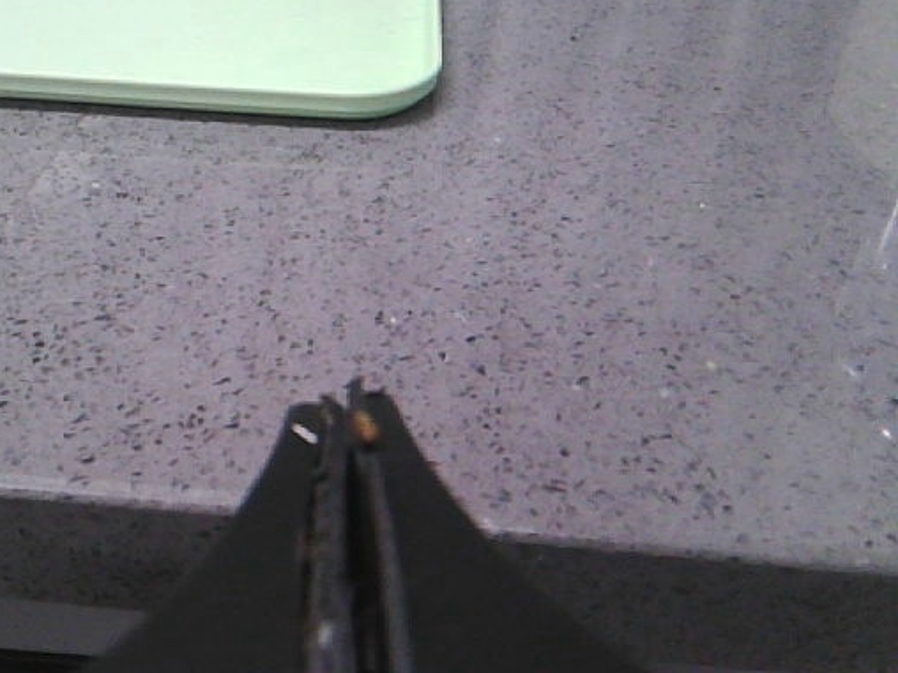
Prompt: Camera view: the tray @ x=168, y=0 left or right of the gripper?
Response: left

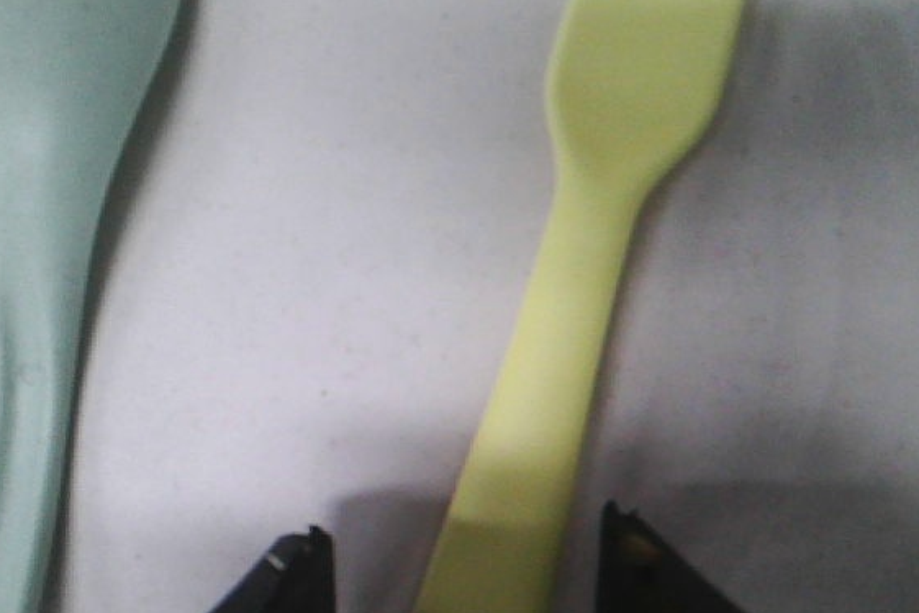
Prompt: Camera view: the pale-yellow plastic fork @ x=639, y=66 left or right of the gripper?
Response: right

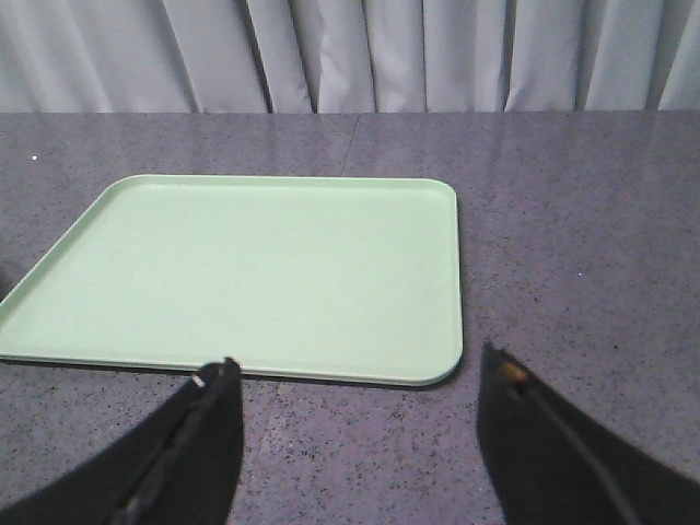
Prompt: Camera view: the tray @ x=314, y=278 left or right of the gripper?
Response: left

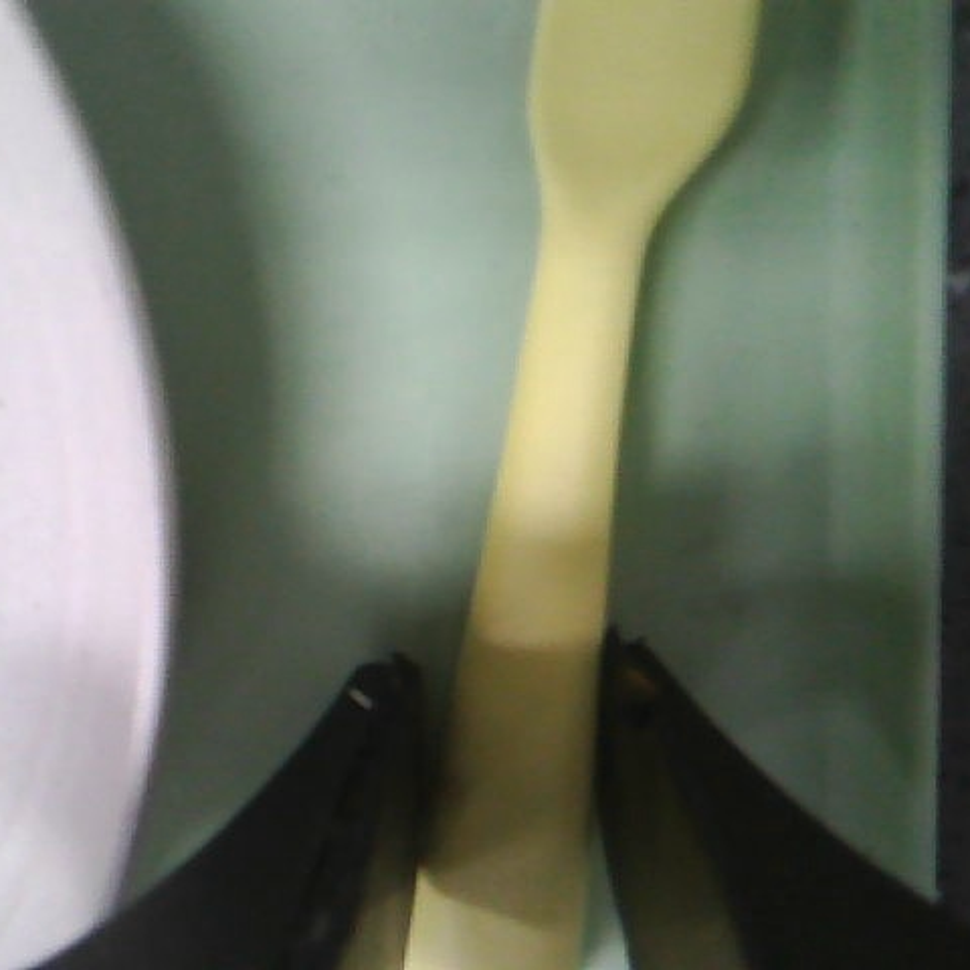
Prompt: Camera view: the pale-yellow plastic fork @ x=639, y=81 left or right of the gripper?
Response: right

